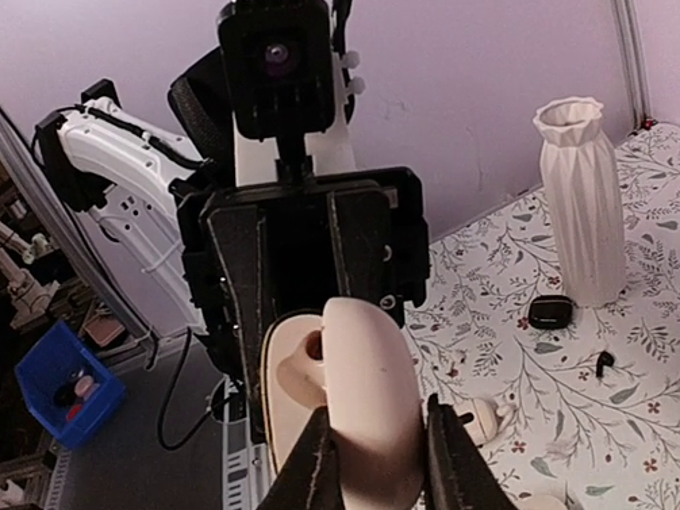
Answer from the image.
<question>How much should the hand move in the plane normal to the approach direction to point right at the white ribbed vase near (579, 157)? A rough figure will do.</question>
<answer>19 centimetres to the right / 6 centimetres down</answer>
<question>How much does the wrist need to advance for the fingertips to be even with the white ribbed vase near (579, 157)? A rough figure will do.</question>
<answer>approx. 31 centimetres</answer>
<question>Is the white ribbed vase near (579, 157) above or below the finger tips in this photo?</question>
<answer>above</answer>
